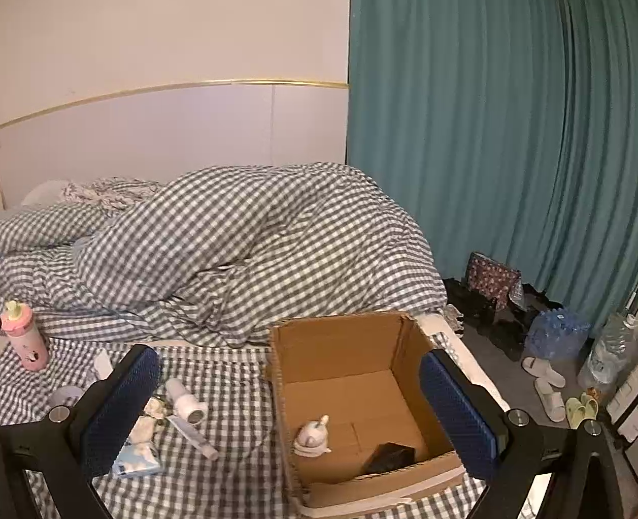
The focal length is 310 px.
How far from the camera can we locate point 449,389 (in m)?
0.088

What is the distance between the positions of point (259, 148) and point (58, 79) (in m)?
1.106

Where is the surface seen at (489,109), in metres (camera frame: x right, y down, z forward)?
(0.960, -0.816, 1.403)

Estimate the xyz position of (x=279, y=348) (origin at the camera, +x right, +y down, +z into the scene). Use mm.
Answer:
(-60, 140, 475)

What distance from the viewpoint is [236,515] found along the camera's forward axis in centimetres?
30.1

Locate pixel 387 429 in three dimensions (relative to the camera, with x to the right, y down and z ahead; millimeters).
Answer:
(114, 271, 443)

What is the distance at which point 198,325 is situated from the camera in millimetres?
627

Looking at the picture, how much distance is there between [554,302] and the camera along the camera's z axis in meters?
1.801

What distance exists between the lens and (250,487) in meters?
0.345

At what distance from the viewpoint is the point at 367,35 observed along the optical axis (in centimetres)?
114.9

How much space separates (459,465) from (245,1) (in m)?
1.558

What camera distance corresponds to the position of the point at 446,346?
0.598 metres

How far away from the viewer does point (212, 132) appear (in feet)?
3.974

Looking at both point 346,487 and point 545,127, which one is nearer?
point 346,487

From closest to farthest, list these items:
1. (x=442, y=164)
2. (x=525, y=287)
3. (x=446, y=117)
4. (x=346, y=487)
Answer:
(x=346, y=487), (x=446, y=117), (x=442, y=164), (x=525, y=287)

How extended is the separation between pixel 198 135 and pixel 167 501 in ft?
4.247

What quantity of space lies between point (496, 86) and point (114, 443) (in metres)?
1.934

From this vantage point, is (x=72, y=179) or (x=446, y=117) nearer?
(x=72, y=179)

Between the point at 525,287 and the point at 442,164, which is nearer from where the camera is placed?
the point at 442,164

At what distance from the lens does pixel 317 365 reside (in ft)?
1.692

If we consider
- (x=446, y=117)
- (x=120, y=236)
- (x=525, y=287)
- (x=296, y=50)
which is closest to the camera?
(x=120, y=236)

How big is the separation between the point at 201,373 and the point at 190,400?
0.100 meters

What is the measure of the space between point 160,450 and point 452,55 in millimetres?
1840
